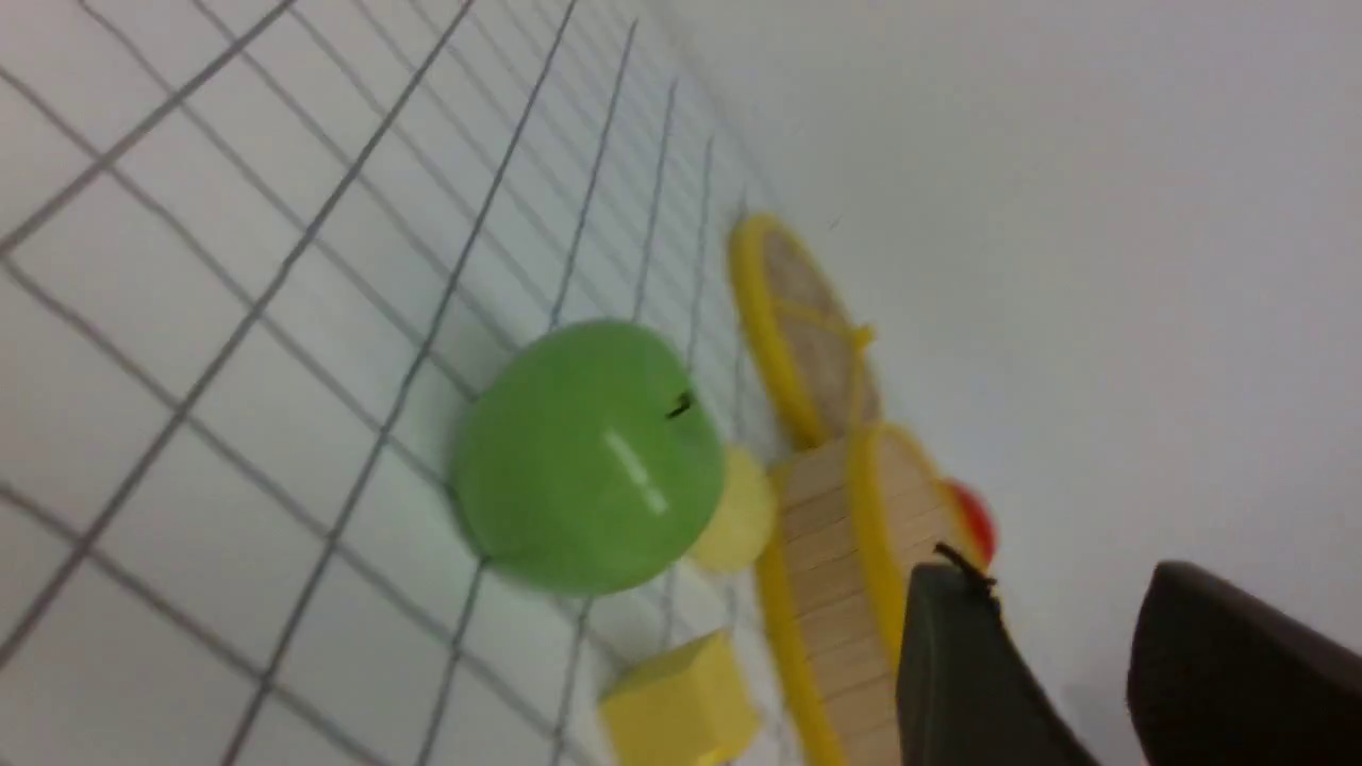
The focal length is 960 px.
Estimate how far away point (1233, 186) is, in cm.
75.5
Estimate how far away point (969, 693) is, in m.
0.090
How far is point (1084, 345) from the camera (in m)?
0.855
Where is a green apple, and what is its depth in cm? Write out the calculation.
Location: (590, 456)
Edges: (522, 351), (642, 583)
Apparent span = √((642 − 522)² + (583 − 351)²) = 261 px
Actual span ≈ 7.5 cm
Depth = focal length × actual span / apparent span = 960 × 7.5 / 261 = 27.6 cm
